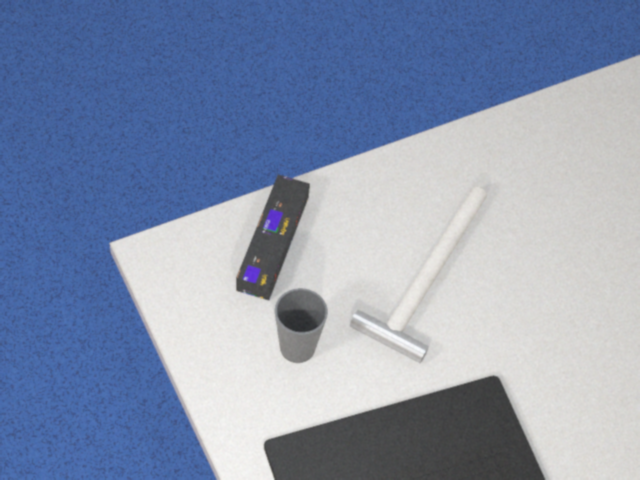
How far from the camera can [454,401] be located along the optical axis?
1832mm

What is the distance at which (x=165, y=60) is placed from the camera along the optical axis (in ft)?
10.896

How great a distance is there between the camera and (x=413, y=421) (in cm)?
181.2

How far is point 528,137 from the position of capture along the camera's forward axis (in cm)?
209.9

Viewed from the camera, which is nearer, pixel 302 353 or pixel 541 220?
pixel 302 353

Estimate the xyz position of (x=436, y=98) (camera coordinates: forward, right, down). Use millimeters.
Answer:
(3308, 281, -342)

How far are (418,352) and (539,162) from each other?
15.77 inches

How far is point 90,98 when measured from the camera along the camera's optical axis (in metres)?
3.243

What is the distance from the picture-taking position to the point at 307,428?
1.797 metres

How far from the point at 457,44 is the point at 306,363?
1.715m

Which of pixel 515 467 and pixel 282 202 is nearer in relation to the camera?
pixel 515 467

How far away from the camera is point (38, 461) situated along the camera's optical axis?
273.6 centimetres

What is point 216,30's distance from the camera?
3.383 metres

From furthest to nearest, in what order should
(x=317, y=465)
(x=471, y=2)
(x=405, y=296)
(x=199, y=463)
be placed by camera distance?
1. (x=471, y=2)
2. (x=199, y=463)
3. (x=405, y=296)
4. (x=317, y=465)

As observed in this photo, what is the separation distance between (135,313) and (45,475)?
0.405 metres

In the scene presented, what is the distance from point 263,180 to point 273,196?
118.5cm

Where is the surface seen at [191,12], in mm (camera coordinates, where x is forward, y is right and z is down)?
(3410, -320, -566)
